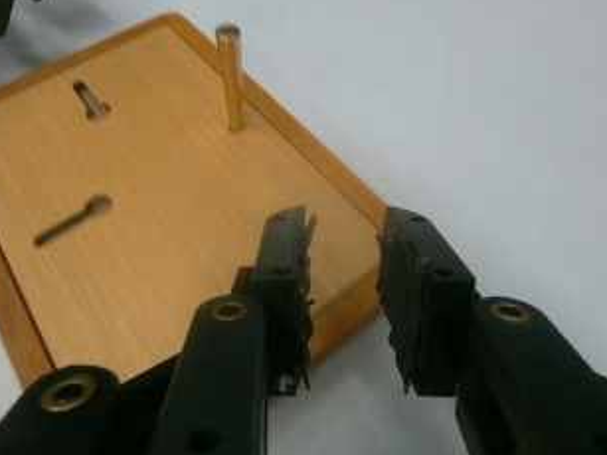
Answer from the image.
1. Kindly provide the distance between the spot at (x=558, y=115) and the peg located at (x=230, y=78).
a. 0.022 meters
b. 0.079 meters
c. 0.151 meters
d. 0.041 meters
c. 0.151 meters
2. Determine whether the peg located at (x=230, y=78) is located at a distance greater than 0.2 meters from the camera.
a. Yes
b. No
b. No
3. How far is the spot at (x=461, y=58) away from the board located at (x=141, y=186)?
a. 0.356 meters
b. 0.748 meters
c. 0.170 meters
c. 0.170 meters
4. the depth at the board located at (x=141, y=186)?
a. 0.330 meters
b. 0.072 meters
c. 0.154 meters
c. 0.154 meters
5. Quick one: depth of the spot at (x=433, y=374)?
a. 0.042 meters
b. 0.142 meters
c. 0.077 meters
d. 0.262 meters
c. 0.077 meters
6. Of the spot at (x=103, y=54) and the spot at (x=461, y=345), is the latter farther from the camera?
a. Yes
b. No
b. No
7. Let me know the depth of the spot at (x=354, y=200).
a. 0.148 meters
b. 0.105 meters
a. 0.148 meters
